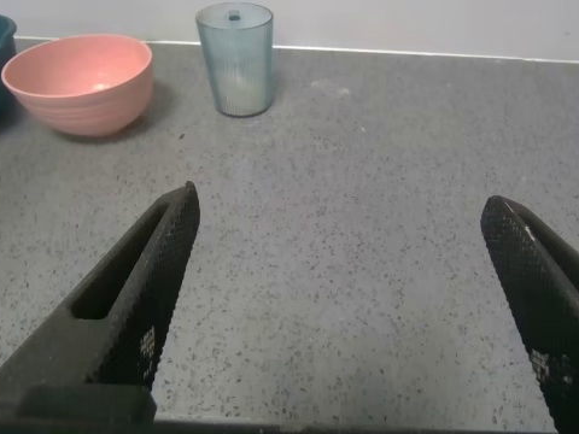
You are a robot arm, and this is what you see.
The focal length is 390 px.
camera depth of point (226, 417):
241 mm
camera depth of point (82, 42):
476 mm
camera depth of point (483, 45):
606 mm
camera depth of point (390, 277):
314 mm
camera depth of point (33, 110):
400 mm
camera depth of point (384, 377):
256 mm
